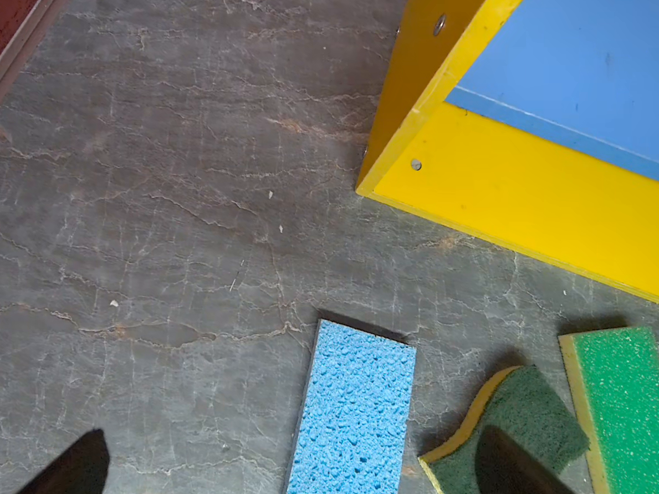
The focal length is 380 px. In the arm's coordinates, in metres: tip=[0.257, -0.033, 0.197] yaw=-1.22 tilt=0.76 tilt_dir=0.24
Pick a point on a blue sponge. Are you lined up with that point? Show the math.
Blue sponge: pixel (341, 493)
Spot straight below the gripper: (260, 390)
Offset right in the image ≈ 0.055 m
Offset up in the image ≈ -0.061 m
Image right, in the arm's axes = (cos(yaw), sin(yaw)) = (cos(-1.22), sin(-1.22)) = (0.344, -0.939)
Image up, in the arm's axes = (-sin(yaw), cos(yaw)) = (0.939, 0.344)
Move = offset right * image right + offset up * image up = 0.055 * (0.344, -0.939) + (-0.061) * (0.939, 0.344) = (-0.038, -0.073) m
Target = tip + move = (0.257, -0.033) + (-0.038, -0.073) = (0.219, -0.106) m
Length of the move = sqrt((-0.038)^2 + (-0.073)^2) = 0.082 m
Lined up (within 0.02 m)? 0.082 >= 0.02, so no
